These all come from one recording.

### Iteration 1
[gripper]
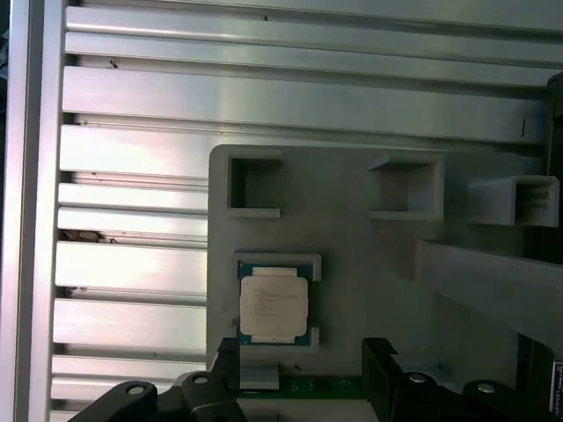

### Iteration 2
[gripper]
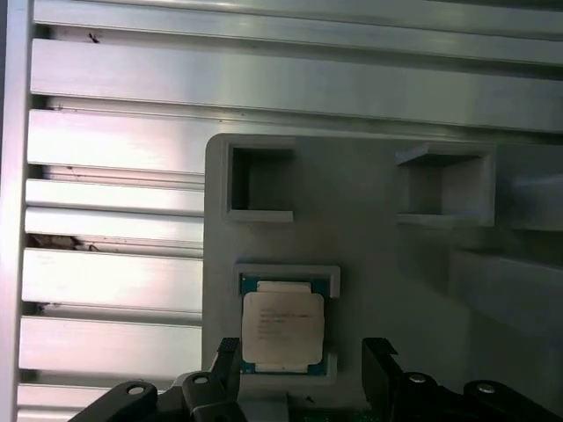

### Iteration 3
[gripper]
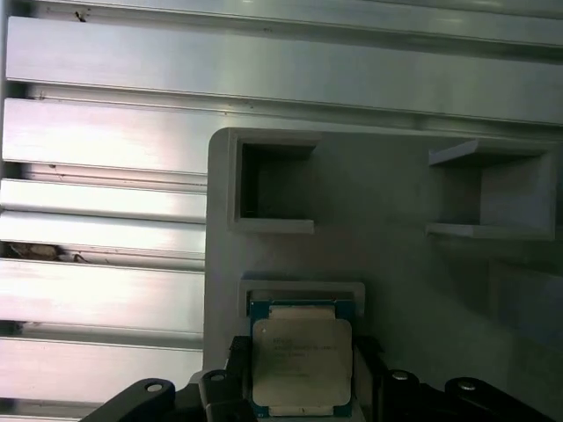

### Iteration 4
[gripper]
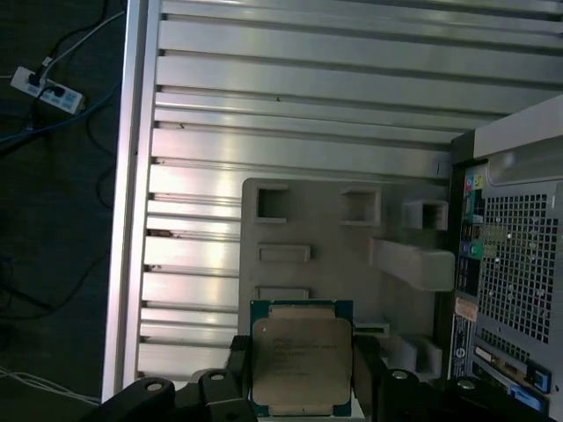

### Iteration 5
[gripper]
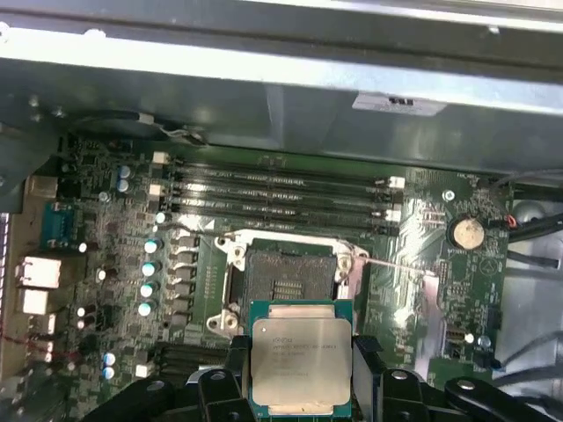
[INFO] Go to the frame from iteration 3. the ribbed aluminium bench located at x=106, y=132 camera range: 17.2 cm.
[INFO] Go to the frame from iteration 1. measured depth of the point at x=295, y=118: 23.8 cm.
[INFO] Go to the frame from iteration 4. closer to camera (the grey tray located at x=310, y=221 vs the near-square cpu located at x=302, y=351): The near-square cpu.
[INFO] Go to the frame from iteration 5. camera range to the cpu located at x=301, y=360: 15.0 cm.
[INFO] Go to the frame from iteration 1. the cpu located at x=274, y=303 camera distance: 22.0 cm.
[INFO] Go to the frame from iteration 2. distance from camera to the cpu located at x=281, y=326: 18.2 cm.
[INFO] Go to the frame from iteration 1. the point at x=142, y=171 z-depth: 23.7 cm.
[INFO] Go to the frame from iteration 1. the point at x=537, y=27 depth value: 24.1 cm.
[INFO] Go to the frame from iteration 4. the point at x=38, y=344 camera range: 118.5 cm.
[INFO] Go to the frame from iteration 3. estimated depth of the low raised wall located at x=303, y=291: 15.9 cm.
